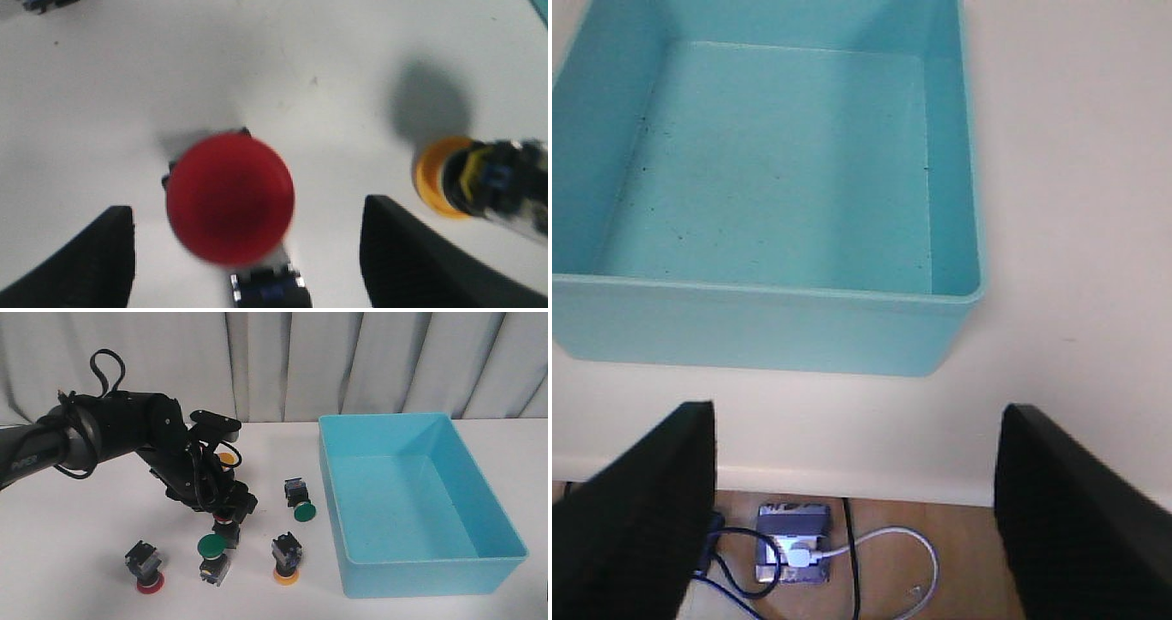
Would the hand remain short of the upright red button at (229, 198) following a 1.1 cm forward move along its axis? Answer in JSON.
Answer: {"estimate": true}
